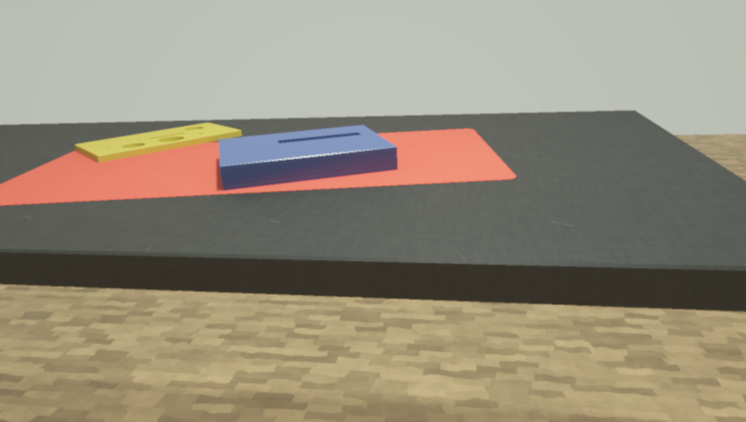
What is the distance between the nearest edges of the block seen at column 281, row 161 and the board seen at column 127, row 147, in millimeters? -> 112
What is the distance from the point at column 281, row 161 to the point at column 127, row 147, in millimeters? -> 304
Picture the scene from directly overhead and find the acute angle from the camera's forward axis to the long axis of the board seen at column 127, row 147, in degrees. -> 51
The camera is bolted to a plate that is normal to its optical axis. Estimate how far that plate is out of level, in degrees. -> 71
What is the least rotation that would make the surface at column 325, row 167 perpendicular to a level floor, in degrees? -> 0
